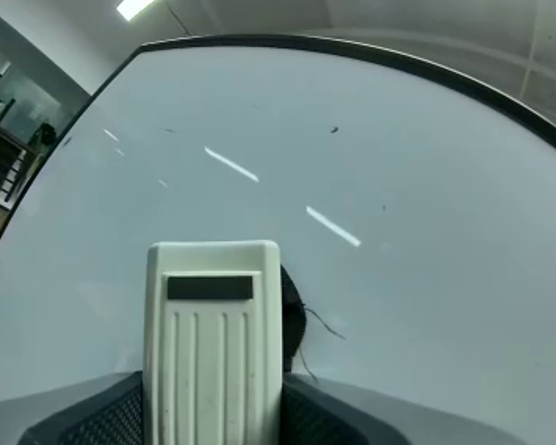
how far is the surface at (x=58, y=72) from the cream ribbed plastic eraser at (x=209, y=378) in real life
4942mm

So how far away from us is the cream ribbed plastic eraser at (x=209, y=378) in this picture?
73mm

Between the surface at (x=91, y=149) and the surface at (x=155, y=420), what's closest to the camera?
the surface at (x=155, y=420)

